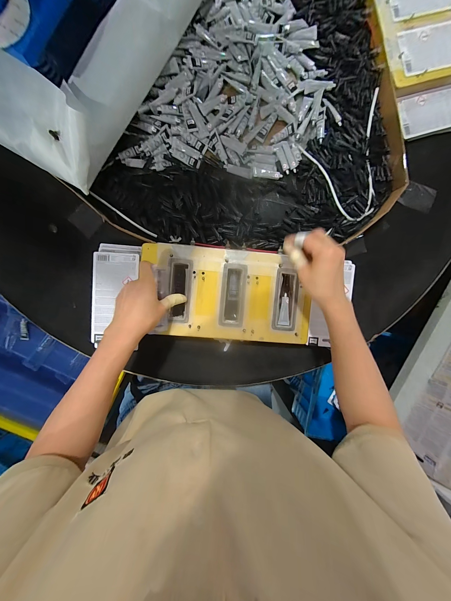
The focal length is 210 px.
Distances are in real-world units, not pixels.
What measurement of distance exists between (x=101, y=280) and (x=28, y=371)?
406 mm

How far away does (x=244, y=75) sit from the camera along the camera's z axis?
0.386 m

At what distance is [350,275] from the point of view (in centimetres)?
40.6

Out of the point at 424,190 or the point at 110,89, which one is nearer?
the point at 110,89

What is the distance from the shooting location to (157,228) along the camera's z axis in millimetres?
394

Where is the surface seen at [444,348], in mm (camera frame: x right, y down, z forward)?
(460, 101, 447)

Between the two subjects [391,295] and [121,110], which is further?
[391,295]

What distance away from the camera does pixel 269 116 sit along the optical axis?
0.394 metres

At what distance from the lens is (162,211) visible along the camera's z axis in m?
0.399

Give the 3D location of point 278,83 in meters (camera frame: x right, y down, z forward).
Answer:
(0.097, -0.401, 0.394)

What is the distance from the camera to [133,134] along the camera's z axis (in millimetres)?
386

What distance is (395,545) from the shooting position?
168 mm

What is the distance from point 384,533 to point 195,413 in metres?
0.211

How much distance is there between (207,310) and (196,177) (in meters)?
0.253

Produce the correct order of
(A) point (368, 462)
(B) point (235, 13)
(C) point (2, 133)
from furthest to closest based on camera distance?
(B) point (235, 13) > (C) point (2, 133) > (A) point (368, 462)

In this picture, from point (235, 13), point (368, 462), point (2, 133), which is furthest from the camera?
point (235, 13)

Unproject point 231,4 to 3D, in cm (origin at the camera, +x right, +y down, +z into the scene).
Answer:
(1.2, -53.4, 38.5)

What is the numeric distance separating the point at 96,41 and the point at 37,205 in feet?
0.917

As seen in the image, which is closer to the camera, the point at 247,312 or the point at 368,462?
the point at 368,462

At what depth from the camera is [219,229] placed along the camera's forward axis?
0.400m

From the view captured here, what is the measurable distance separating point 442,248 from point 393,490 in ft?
1.559

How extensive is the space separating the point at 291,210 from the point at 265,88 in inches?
8.70

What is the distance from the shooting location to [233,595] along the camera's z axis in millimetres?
127
